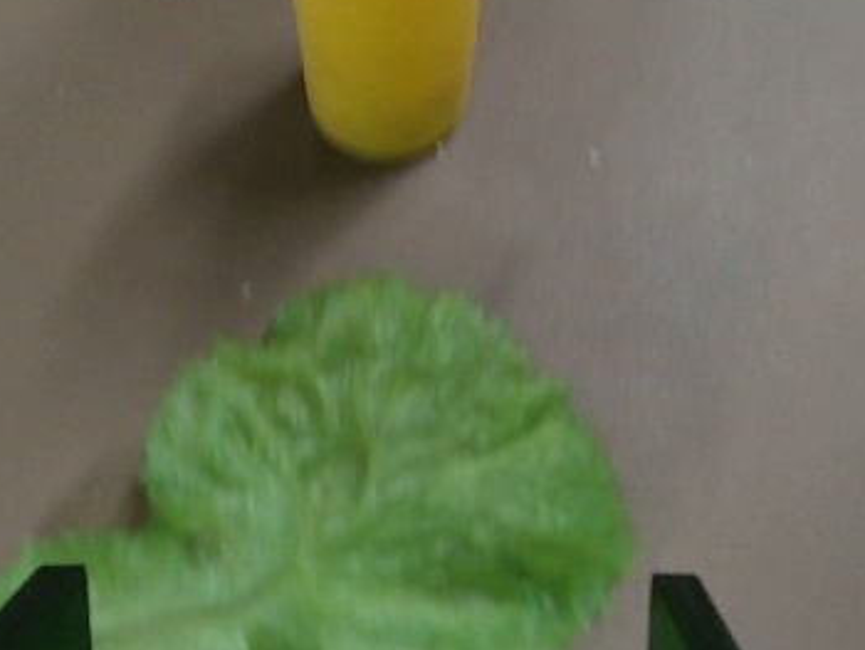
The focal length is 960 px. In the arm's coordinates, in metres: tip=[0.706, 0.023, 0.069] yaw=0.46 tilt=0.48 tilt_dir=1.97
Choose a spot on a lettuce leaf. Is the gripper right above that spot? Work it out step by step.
Lettuce leaf: at (364, 540)
Where the gripper would land: (385, 596)
Gap right in the image ≈ -0.005 m
Gap up in the image ≈ 0.014 m
Image right, in the arm's axes = (cos(yaw), sin(yaw)) = (cos(0.46), sin(0.46)) = (0.896, 0.444)
Image up, in the arm's axes = (-sin(yaw), cos(yaw)) = (-0.444, 0.896)
Move = gap right * image right + gap up * image up = -0.005 * (0.896, 0.444) + 0.014 * (-0.444, 0.896) = (-0.011, 0.010) m
Goal = tip + move = (0.706, 0.023) + (-0.011, 0.010) = (0.695, 0.033) m
Distance to move = sqrt((-0.011)^2 + 0.010^2) = 0.015 m
Lined up (within 0.02 m)? 0.015 < 0.02, so yes
